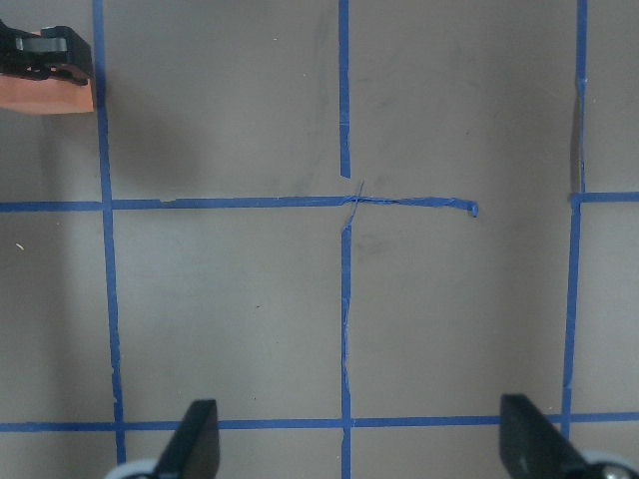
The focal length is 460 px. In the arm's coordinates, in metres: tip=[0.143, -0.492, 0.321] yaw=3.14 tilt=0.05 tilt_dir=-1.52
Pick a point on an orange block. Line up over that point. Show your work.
Orange block: at (45, 97)
Where the gripper would land: (335, 281)
Error right in the picture ~ -0.255 m
Error up in the picture ~ 0.179 m
Picture right, in the arm's axes = (cos(yaw), sin(yaw)) = (cos(3.14), sin(3.14)) = (-1.000, 0.002)
Picture up, in the arm's axes = (-sin(yaw), cos(yaw)) = (-0.002, -1.000)
Move = error right * picture right + error up * picture up = -0.255 * (-1.000, 0.002) + 0.179 * (-0.002, -1.000) = (0.255, -0.180) m
Goal = tip + move = (0.143, -0.492) + (0.255, -0.180) = (0.398, -0.672) m
Length of the move = sqrt(0.255**2 + (-0.180)**2) = 0.312 m
Lined up before moving (within 0.02 m)? 0.312 >= 0.02, so no
